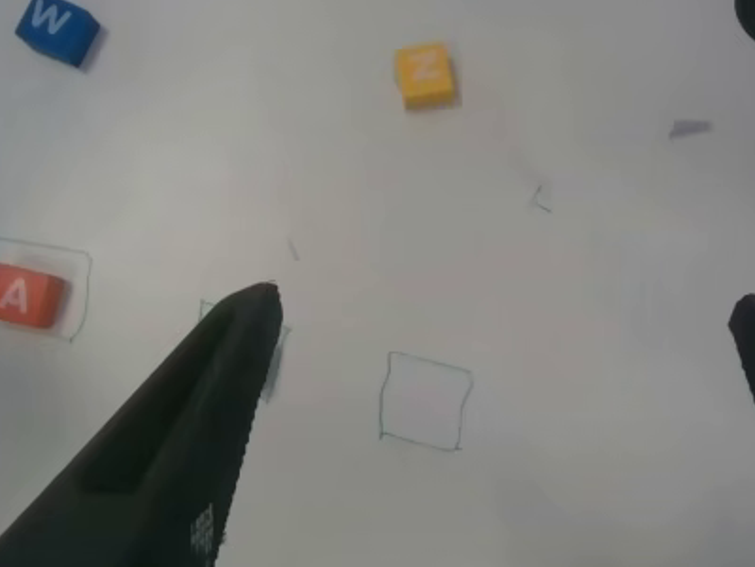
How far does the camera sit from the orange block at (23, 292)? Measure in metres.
Approximately 0.325 metres.
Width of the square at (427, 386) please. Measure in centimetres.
4.8 centimetres wide.
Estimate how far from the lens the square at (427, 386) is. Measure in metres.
0.355 metres, roughly.
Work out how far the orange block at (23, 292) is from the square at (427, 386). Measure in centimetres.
That's roughly 22.3 centimetres.
